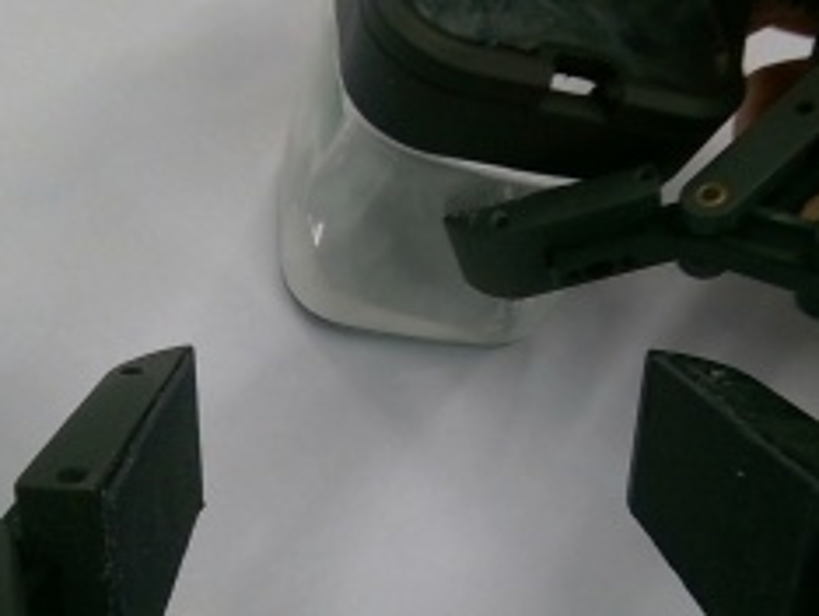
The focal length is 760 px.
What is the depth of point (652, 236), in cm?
14.2
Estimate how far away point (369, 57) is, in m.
0.131
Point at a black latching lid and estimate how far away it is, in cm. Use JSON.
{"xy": [547, 71], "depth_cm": 13.0}
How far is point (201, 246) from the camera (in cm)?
19.6
